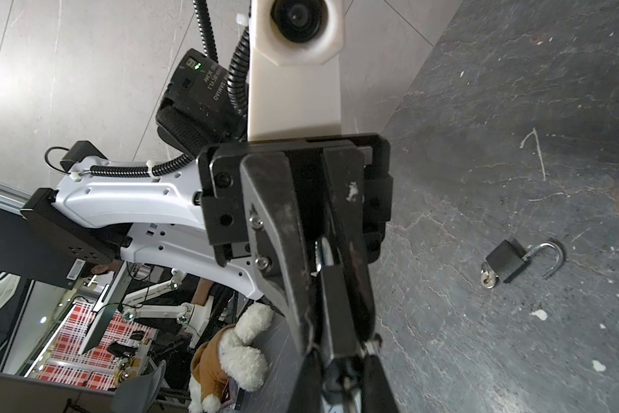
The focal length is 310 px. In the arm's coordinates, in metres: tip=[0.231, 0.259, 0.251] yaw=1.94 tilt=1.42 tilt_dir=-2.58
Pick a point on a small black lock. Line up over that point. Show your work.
Small black lock: at (334, 298)
Where the gripper would land: below the image
Error right in the image: about 0.008 m
Error up in the image: about 0.015 m
Image right, in the arm's axes = (cos(yaw), sin(yaw)) = (cos(1.94), sin(1.94)) = (-0.361, 0.933)
Image up, in the arm's axes = (-sin(yaw), cos(yaw)) = (-0.933, -0.361)
Move = error right * image right + error up * image up = 0.008 * (-0.361, 0.933) + 0.015 * (-0.933, -0.361) = (-0.017, 0.002) m
New position = tip + move = (0.231, 0.259) + (-0.017, 0.002) = (0.214, 0.261) m
Distance to move = sqrt((-0.017)^2 + 0.002^2) = 0.017 m
Lined up to begin with (within 0.02 m)? 0.017 < 0.02, so yes
